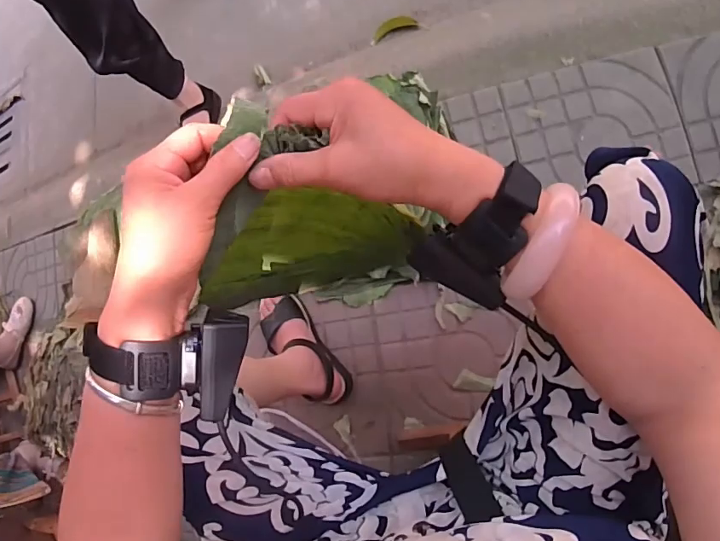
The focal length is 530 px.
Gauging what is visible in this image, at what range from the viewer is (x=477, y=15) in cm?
89.6

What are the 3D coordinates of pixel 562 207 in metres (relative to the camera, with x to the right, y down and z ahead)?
(0.119, -0.035, 0.288)

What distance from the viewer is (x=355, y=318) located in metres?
0.914

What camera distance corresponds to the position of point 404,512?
486mm

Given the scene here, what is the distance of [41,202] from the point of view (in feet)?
4.272

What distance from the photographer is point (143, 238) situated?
0.914 ft

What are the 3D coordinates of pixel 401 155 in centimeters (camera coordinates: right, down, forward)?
(2.4, -6.5, 29.6)

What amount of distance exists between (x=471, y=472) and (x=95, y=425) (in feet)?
1.083

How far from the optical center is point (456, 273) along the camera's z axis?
34.1 centimetres

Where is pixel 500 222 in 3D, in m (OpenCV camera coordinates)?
(0.080, -0.026, 0.290)

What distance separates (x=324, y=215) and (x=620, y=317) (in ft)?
0.962

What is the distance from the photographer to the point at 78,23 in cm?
73.8

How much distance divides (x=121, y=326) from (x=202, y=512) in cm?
27.9

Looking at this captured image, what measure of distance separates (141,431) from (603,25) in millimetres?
900

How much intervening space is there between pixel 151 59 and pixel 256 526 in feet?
2.703

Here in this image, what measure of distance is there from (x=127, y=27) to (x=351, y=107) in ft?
2.409

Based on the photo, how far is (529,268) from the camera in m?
0.295

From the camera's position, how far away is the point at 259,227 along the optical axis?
0.477 meters
